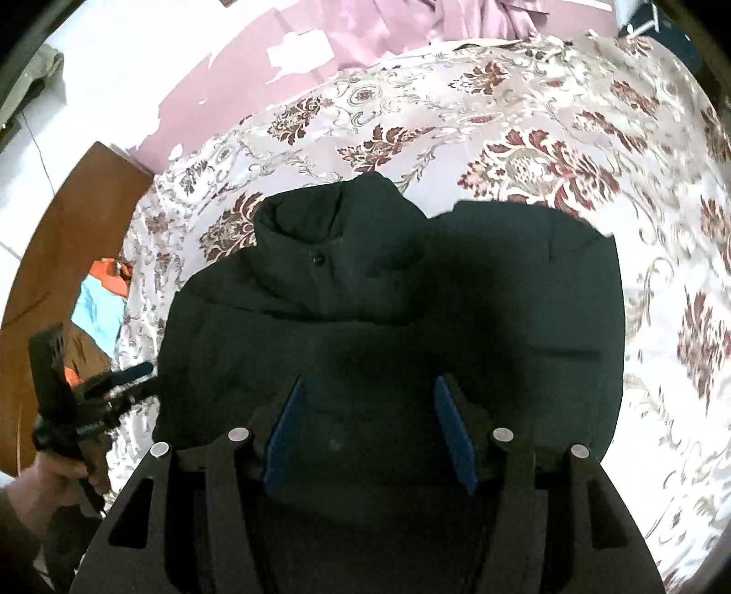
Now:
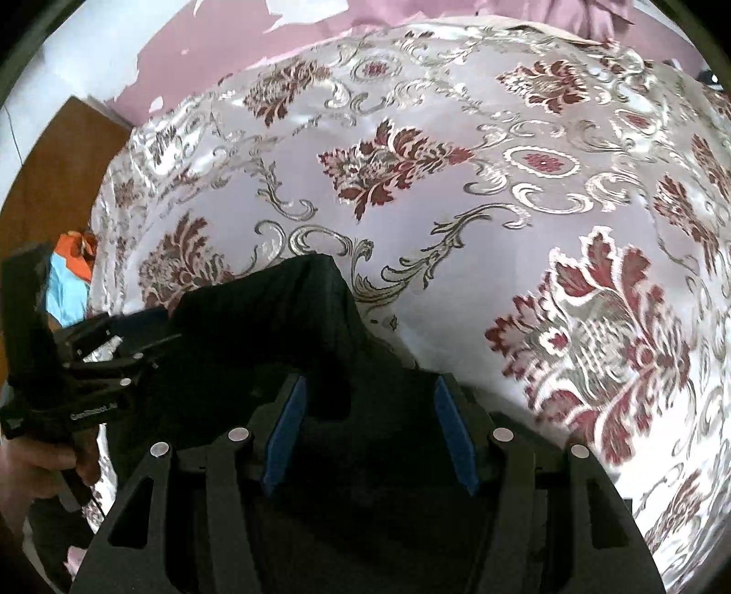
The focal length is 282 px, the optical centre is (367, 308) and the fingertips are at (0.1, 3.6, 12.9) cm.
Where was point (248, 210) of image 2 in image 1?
[293, 181]
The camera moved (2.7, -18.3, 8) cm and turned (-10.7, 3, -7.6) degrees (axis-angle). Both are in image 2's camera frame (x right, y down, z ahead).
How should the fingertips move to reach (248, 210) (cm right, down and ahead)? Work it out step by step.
Same point in image 1: (293, 181)
Lens distortion: too large to triangulate
Estimated depth ~ 28.0 cm
Right of the camera ~ -13.3 cm
Down from the camera ~ -10.9 cm
From the fingertips = (right, down, depth) - fingertips = (-13.3, -10.9, 28.0) - (0.1, 3.6, 12.9) = (-13.4, -14.5, 15.1) cm
Is that point where the fingertips would close? no
